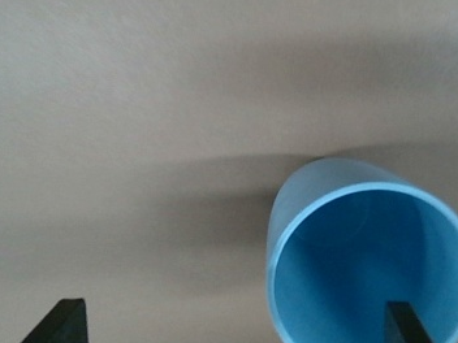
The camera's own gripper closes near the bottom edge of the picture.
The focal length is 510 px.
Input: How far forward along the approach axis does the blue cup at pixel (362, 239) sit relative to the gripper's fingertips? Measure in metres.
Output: 0.111
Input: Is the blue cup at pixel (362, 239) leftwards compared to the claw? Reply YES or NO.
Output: NO
